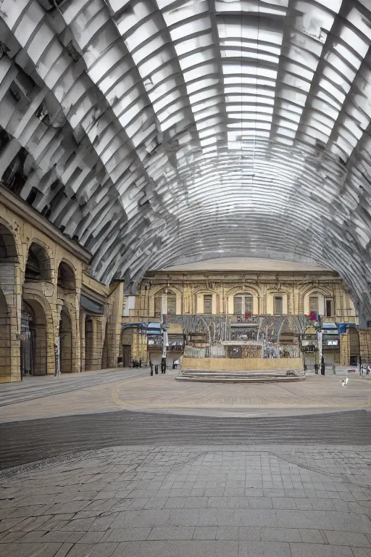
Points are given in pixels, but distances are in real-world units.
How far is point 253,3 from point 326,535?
79.9ft

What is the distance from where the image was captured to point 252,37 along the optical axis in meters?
27.4

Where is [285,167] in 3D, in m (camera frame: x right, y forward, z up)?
(7.62, 43.81, 8.39)

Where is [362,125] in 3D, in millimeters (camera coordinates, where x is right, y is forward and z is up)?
(9038, 29438, 7818)

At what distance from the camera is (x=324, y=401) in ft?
52.7

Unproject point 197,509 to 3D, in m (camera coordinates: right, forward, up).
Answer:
(0.11, 5.43, -2.17)

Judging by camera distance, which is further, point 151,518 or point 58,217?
point 58,217

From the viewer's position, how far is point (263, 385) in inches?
985

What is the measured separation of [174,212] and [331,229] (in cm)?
1405

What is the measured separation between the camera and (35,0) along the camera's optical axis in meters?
19.2

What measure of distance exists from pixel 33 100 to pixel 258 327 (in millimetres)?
36575

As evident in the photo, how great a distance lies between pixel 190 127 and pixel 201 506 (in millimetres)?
33193

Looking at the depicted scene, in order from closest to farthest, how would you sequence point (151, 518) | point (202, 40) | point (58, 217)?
point (151, 518) → point (202, 40) → point (58, 217)

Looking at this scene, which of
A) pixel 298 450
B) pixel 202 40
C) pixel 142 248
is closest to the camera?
pixel 298 450

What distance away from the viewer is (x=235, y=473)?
22.5ft

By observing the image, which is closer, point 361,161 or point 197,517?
point 197,517

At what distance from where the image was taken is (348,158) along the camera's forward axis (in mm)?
34719

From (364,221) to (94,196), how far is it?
1900 centimetres

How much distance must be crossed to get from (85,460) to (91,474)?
0.85 meters

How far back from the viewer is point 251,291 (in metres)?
70.1

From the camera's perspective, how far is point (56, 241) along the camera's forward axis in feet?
108

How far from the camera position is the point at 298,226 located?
58562mm

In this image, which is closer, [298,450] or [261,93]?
[298,450]
